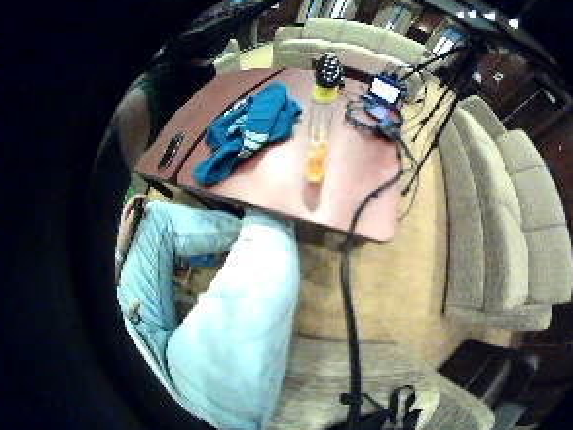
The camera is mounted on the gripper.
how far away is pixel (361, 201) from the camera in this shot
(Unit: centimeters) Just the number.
30.2
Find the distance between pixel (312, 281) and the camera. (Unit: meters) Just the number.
0.781
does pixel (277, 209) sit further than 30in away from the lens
No
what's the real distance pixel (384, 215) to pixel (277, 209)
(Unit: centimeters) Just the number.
24.0
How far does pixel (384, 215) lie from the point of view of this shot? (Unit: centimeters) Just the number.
28.0
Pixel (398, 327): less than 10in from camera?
No
